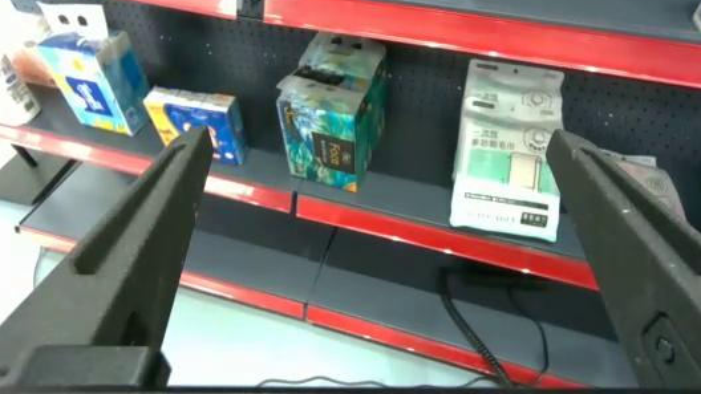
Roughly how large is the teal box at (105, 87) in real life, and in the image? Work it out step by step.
Real span ≈ 19.6 cm
Endpoints: (79, 34), (129, 134)
Span in the image = √((129 - 79)² + (134 - 34)²) = 112 px
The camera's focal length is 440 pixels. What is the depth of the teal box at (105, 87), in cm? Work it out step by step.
Distance from the camera = focal length × real span / span in the image = 440 × 19.6 / 112 = 77.0 cm
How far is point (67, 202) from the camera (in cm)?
117.7
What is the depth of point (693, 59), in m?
0.424
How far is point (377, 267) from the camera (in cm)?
106.5
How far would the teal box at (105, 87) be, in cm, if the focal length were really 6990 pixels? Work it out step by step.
Distance from the camera = focal length × real span / span in the image = 6990 × 19.6 / 112 = 1223.2 cm
